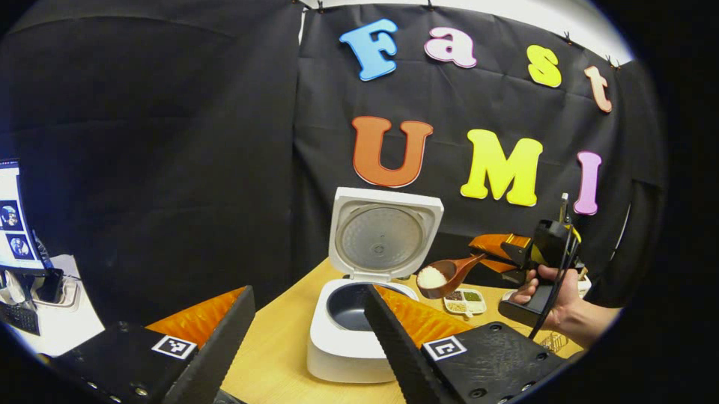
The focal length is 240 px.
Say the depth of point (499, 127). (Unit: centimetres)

74.8

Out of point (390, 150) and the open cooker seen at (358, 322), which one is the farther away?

point (390, 150)

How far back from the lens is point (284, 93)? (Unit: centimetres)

80.5

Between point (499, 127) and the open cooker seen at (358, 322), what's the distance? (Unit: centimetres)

84.9

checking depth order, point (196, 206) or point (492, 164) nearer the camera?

point (196, 206)

